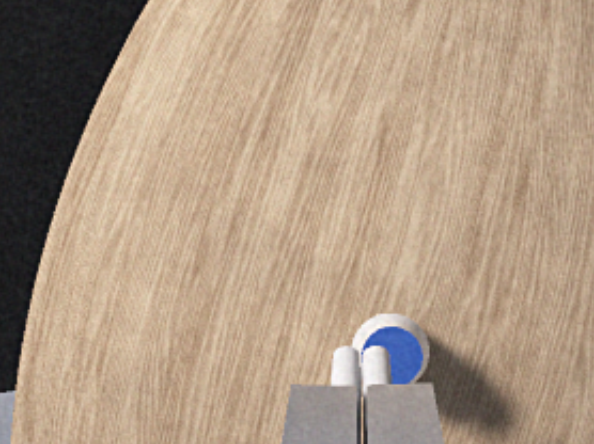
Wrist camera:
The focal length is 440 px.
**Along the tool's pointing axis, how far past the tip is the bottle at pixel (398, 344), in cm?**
4.7 cm.

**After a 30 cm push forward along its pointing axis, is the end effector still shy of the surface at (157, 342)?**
No.

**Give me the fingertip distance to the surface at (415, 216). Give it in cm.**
17.1 cm.

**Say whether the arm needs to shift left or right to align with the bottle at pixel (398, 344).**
Right.

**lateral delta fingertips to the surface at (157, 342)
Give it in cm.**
Left: 15.3 cm.

